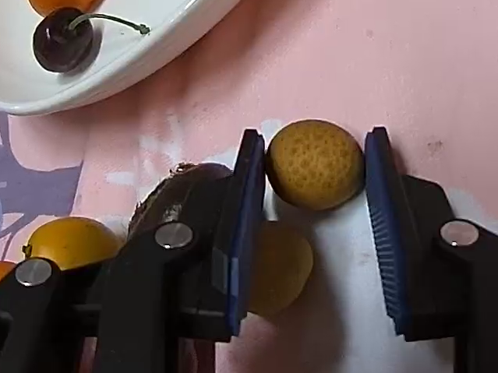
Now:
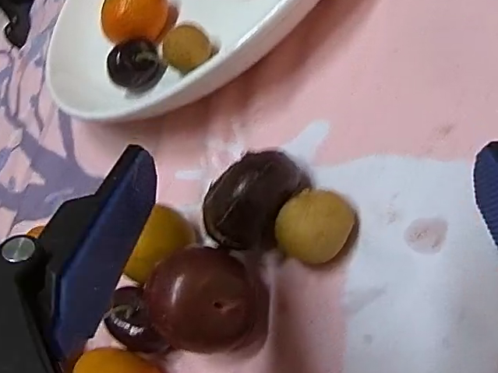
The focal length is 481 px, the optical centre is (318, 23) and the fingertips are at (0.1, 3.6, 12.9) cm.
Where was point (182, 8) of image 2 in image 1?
out of view
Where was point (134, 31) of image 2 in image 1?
[62, 1]
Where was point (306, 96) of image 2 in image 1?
[257, 87]
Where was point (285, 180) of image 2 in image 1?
[223, 202]
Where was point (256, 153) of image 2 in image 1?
[190, 165]
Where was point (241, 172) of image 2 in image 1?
[171, 189]
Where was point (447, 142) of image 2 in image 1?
[438, 159]
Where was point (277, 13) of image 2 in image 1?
out of view
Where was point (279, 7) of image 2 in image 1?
out of view
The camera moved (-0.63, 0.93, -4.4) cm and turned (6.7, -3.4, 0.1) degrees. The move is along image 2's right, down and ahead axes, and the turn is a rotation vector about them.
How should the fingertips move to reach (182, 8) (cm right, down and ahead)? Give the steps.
Match in image 1: out of view, so can't triangulate
Depth: about 28.8 cm
Right of the camera: about -8.4 cm
Down from the camera: about -0.9 cm
Offset = (right, down, depth) - fingertips = (-8.4, -0.9, 28.8) - (0.1, 3.6, 12.9) = (-8.5, -4.5, 15.9) cm
Would the fingertips close on that exact spot? no
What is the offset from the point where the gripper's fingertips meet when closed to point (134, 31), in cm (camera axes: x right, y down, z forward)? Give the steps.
Match in image 1: (62, 1)
Lens distortion: too large to triangulate
Depth: about 26.2 cm
Right of the camera: about -10.6 cm
Down from the camera: about 0.5 cm
Offset = (right, down, depth) - fingertips = (-10.6, 0.5, 26.2) - (0.1, 3.6, 12.9) = (-10.7, -3.1, 13.3) cm
Would the fingertips close on that exact spot? no
